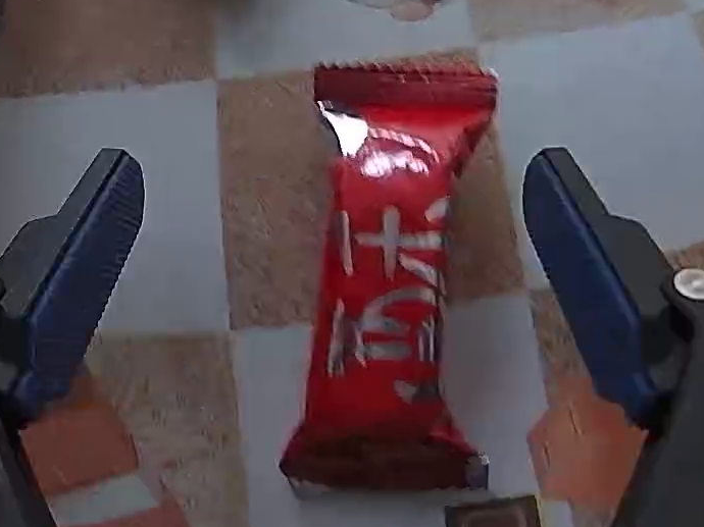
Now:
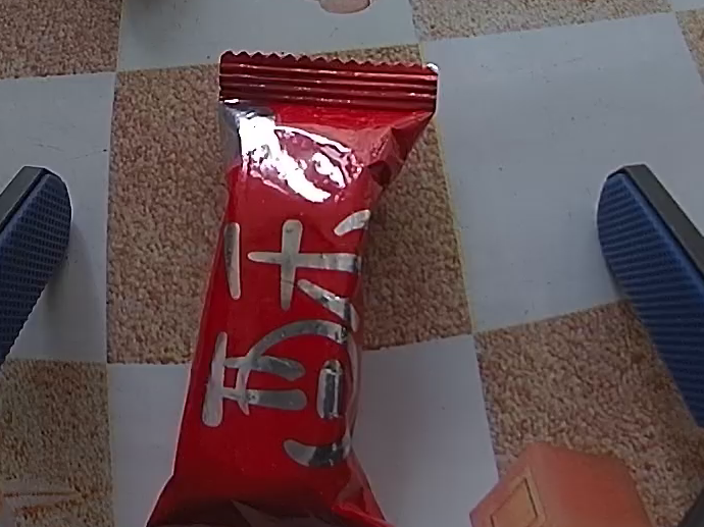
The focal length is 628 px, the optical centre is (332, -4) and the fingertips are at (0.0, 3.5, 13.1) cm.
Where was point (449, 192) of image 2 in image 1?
[505, 175]
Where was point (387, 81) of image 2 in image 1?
[457, 86]
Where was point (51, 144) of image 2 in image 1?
[161, 147]
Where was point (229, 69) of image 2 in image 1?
[323, 80]
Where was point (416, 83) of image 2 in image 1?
[480, 86]
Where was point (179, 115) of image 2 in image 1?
[276, 117]
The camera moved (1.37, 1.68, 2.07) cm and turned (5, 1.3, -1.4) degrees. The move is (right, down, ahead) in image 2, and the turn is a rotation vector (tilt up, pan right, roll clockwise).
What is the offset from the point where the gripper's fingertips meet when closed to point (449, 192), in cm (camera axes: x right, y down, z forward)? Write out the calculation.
Same point in image 1: (505, 175)
Lens distortion: small
Without the rotation = (505, 175) rotated by (-5, -1.3, 1.4) degrees = (489, 239)
Disparity in y = 239 - 192 = 47 px
Pixels from centre = 239 - (-4) = 243 px
Depth = (focal length × move down - pixels from centre × move ahead) / disparity = (628 × 1.68 - 243 × 2.07) / 47 = (1055.04 - 503.01) / 47 = 552.03 / 47 = 11.7 cm
Right of the camera ≈ 2.3 cm
Down from the camera ≈ 3.8 cm
From the fingertips = (right, down, depth) - fingertips = (2.3, 3.8, 11.7) - (0.0, 3.5, 13.1) = (2.3, 0.3, -1.4) cm
Is that point where the fingertips would close? maybe
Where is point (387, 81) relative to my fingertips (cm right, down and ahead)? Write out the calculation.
Same point in image 1: (457, 86)
Lens distortion: small
Without the rotation = (457, 86) rotated by (-5, -1.3, 1.4) degrees = (441, 145)
Disparity in y = 145 - 81 = 64 px
Pixels from centre = 145 - (-4) = 149 px
Depth = (focal length × move down - pixels from centre × move ahead) / disparity = (628 × 1.68 - 149 × 2.07) / 64 = (1055.04 - 308.43) / 64 = 746.61 / 64 = 11.7 cm
Right of the camera = (x - centre x) × depth / focal length = (387 - 332) × 11.7 / 628 = 1.0 cm
Down from the camera = (y - centre y) × depth / focal length = (81 - (-4)) × 11.7 / 628 = 1.6 cm
From the fingertips = (right, down, depth) - fingertips = (1.0, 1.6, 11.7) - (0.0, 3.5, 13.1) = (1.0, -1.9, -1.4) cm
Is that point where the fingertips would close? no
